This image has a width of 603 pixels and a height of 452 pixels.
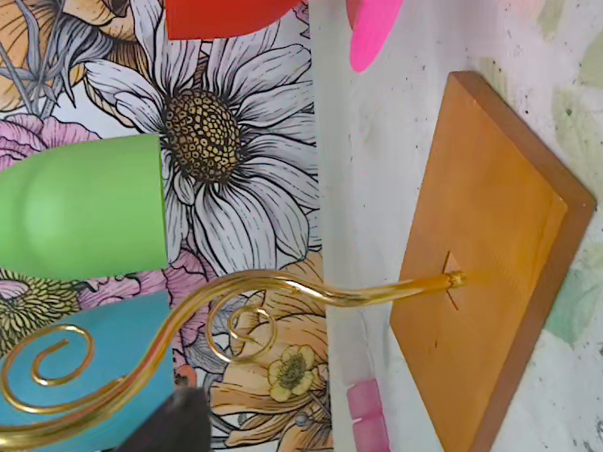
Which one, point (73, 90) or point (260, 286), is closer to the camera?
point (260, 286)

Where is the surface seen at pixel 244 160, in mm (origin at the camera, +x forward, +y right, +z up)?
(690, -62, 78)

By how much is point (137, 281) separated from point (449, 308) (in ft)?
1.386

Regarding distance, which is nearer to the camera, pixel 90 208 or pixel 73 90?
pixel 90 208

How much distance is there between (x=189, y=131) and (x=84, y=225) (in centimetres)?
33.9

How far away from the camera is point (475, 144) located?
0.296 meters

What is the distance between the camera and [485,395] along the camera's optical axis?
321mm

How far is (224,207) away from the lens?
69.2 centimetres

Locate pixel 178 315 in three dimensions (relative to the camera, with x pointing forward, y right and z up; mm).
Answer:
(313, -57, -39)

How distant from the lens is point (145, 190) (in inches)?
13.73

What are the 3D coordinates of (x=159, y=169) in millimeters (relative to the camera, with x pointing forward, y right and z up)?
(348, -79, 34)

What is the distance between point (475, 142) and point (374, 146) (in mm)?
211

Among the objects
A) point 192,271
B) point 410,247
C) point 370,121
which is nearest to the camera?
point 410,247

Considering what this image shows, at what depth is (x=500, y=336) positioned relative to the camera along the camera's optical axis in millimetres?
297

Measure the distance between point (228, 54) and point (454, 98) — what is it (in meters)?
0.421

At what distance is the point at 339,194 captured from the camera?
61.2 centimetres

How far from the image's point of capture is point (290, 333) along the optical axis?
0.730m

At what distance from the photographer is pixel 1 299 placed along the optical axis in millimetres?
657

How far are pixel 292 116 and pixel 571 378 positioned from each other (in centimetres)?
49.4

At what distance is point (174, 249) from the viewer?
686mm

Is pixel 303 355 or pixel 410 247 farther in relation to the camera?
pixel 303 355

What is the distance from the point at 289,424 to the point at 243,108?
364 millimetres

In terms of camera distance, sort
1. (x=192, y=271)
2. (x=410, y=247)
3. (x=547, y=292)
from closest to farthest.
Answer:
(x=547, y=292)
(x=410, y=247)
(x=192, y=271)
